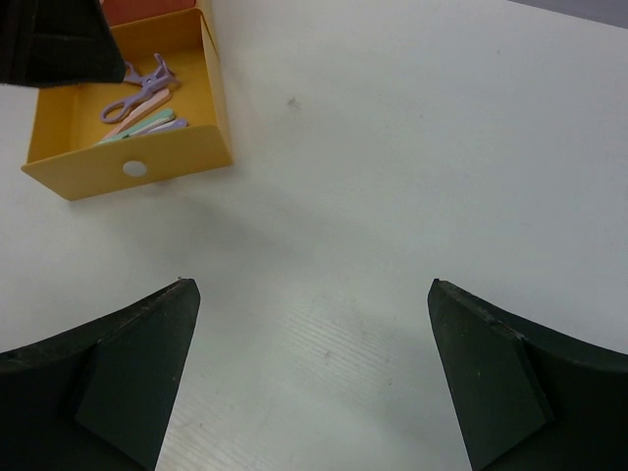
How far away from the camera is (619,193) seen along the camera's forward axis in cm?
34.9

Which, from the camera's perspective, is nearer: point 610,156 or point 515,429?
point 515,429

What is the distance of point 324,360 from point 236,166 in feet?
0.70

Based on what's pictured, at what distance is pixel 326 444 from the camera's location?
0.29 meters

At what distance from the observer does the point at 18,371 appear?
0.06 m

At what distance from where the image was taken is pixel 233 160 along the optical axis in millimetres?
401

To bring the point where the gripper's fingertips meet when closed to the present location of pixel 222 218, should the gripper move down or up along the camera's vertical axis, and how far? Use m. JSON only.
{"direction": "up", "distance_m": 0.036}

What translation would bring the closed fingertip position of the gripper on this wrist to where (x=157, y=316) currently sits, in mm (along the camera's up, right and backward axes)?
(-3, -44, 37)

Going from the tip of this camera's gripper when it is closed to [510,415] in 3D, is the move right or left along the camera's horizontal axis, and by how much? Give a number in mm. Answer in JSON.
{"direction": "right", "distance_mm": 45}

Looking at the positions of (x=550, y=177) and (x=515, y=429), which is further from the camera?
(x=550, y=177)

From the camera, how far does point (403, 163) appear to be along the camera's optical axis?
1.257ft

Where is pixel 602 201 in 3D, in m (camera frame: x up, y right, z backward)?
(0.029, 0.266, -0.347)

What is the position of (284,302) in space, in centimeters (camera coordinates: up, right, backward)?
(-5.9, -2.3, -33.5)

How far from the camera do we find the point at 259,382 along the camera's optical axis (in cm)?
30.9

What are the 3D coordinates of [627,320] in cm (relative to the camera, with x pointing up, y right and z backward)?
(-6.8, 25.1, -30.3)

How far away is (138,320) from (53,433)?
3.5 centimetres

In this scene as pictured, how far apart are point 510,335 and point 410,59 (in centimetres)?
42.4

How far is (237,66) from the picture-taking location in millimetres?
463

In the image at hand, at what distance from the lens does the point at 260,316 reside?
1.089 feet

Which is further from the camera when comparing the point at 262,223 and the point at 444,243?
the point at 262,223

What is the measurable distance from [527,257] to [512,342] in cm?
28.5

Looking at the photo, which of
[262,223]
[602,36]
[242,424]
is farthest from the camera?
[602,36]

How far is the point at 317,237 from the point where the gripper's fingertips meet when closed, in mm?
209

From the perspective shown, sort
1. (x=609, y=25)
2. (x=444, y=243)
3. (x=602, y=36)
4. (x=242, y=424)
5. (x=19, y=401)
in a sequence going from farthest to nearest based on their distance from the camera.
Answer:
(x=609, y=25) > (x=602, y=36) > (x=444, y=243) > (x=242, y=424) > (x=19, y=401)

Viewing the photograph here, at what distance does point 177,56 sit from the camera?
47.1 centimetres

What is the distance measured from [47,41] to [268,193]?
0.736 feet

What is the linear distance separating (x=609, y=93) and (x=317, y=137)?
0.31 meters
